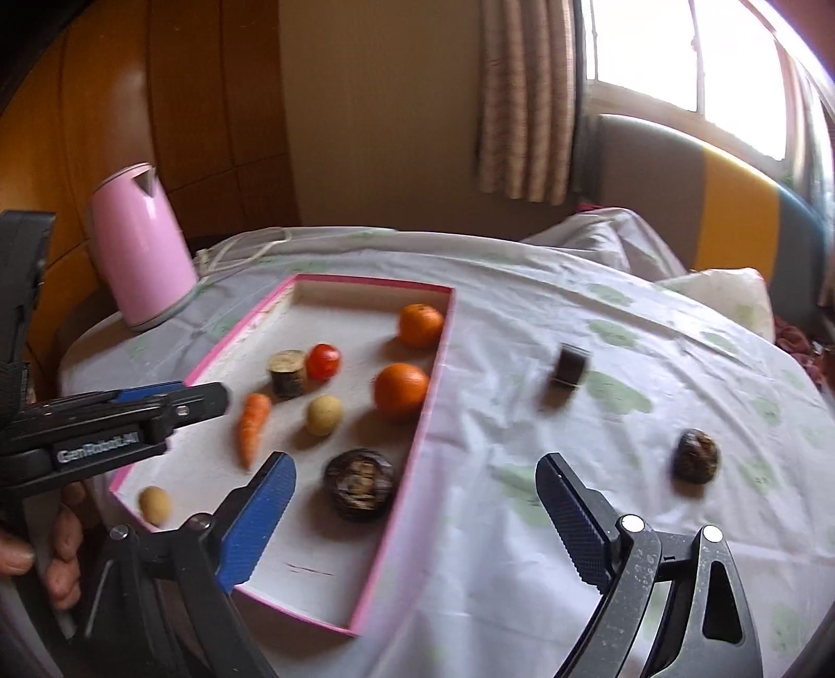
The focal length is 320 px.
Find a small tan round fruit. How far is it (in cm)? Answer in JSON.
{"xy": [326, 408], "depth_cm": 20.5}
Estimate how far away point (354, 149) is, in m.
1.263
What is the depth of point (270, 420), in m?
0.222
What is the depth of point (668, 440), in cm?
19.5
